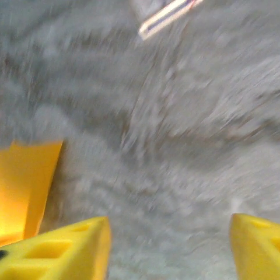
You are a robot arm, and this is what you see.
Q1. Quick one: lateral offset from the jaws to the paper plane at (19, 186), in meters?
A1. 0.168 meters left.

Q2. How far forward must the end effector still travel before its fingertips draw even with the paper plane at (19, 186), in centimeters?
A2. 13.8 centimeters.

